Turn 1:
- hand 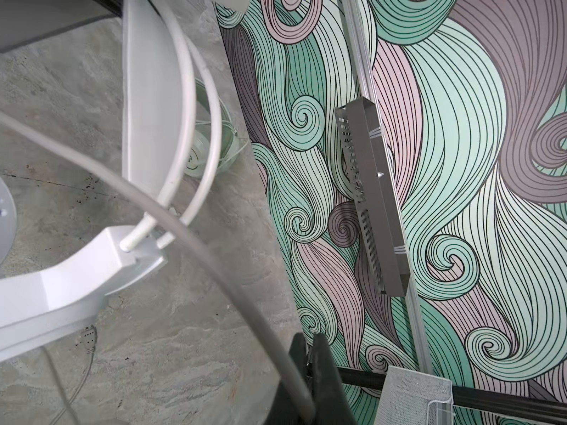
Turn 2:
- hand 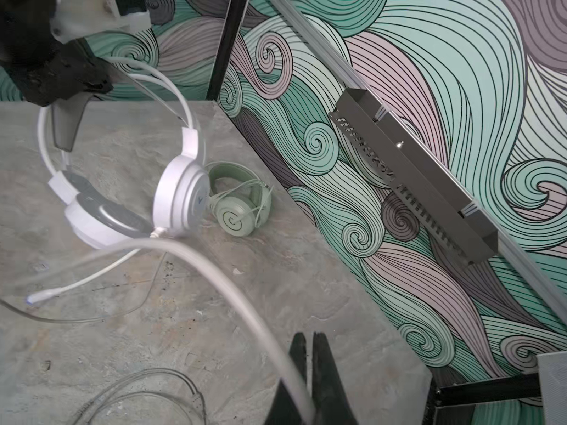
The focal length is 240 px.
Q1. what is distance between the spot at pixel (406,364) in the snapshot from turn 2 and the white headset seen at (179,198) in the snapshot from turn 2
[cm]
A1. 72.3

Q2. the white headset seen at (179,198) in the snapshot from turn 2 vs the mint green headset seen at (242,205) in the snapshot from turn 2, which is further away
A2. mint green headset

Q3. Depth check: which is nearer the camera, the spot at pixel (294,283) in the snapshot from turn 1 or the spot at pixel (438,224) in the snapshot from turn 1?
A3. spot at pixel (438,224) in the snapshot from turn 1

